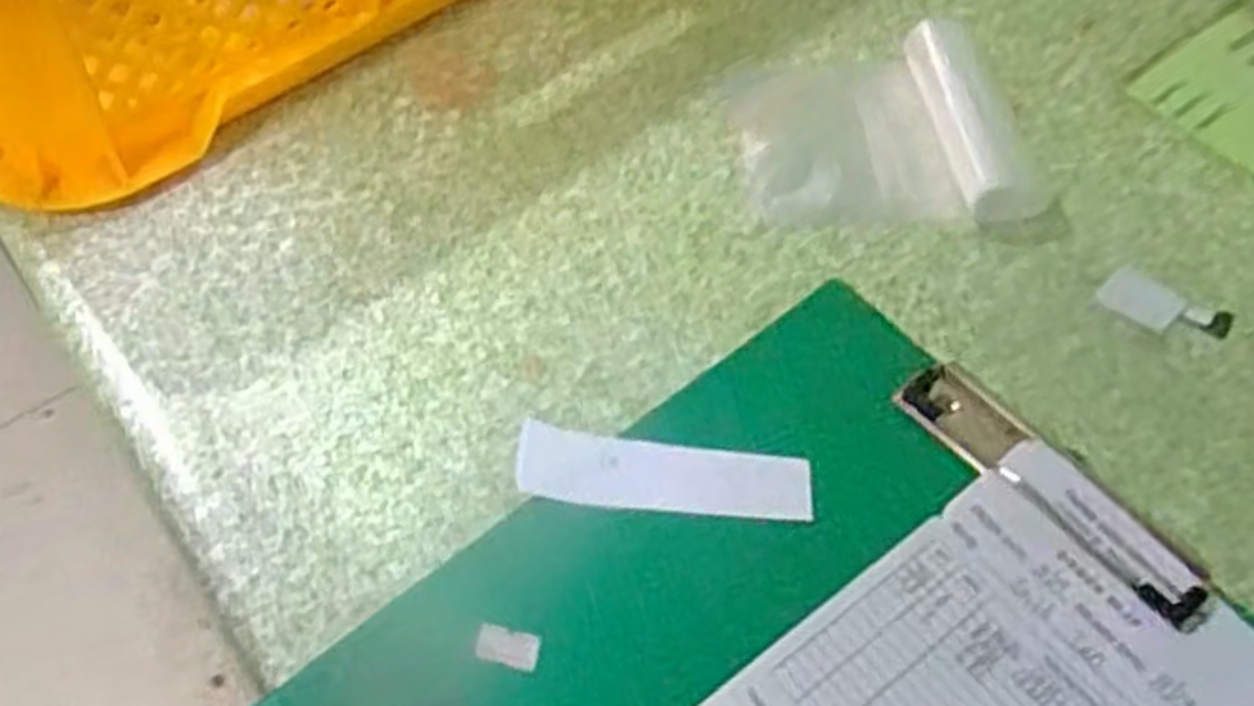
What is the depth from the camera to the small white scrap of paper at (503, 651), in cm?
37.7
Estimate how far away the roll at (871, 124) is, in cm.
51.1
